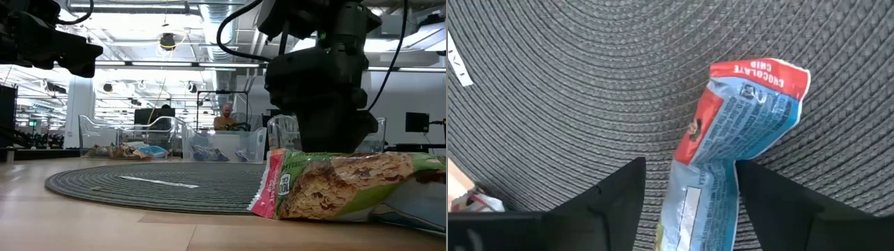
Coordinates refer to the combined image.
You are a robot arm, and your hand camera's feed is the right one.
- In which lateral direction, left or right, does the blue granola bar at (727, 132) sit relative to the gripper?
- Right.
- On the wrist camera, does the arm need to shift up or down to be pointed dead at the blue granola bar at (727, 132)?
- Up.
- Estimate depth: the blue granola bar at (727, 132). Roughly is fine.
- 9 cm.
